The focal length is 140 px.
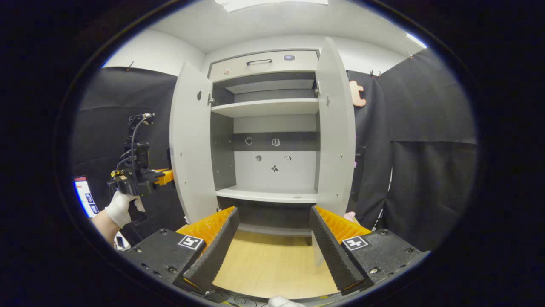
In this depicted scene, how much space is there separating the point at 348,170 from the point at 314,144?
22.9cm

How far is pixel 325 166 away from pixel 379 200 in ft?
1.44

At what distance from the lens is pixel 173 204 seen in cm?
59.0

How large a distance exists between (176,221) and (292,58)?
0.99 metres

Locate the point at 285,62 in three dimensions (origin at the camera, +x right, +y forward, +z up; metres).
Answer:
(0.023, 0.194, 0.197)

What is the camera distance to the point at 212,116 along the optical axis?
0.850 ft

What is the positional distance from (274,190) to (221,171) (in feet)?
0.45

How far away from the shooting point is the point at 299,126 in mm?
327

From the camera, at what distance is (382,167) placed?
379mm

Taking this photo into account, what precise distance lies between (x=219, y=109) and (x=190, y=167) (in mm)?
143

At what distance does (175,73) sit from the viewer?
0.45 m

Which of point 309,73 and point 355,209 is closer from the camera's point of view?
point 309,73

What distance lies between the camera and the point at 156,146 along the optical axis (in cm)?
52.1

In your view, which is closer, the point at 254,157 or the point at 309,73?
the point at 309,73

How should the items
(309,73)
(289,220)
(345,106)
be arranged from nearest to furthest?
(345,106) < (309,73) < (289,220)

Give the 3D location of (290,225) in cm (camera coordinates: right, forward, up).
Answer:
(4.0, 28.2, -18.2)

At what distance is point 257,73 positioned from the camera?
20.2cm

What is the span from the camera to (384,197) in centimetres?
38.4

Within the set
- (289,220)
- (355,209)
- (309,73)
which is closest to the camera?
(309,73)

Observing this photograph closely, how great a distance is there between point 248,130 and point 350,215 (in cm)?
39.4

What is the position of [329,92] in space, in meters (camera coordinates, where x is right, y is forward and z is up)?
(0.069, 0.140, 0.090)

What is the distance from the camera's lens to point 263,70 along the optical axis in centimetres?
19.9
